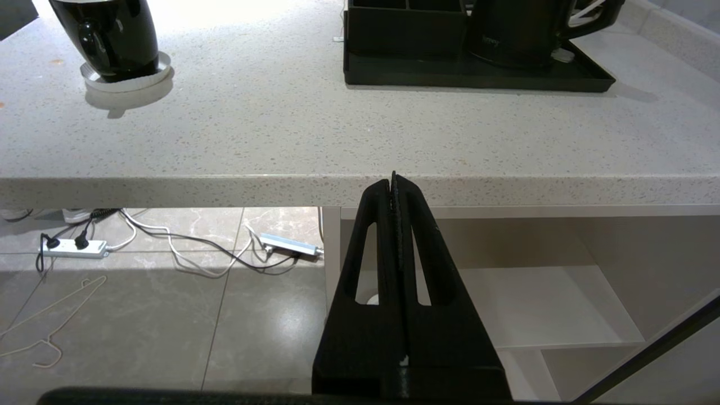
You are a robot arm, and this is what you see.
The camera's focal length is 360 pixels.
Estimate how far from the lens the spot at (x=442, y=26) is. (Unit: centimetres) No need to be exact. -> roughly 48 centimetres
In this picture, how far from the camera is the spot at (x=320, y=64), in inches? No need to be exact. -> roughly 18 inches
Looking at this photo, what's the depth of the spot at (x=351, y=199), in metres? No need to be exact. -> roughly 0.34 metres
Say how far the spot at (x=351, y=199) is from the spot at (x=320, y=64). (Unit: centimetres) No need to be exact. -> roughly 22 centimetres
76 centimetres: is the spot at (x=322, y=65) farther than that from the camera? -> no
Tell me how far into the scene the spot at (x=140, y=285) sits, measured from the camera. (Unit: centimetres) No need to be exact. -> roughly 122 centimetres
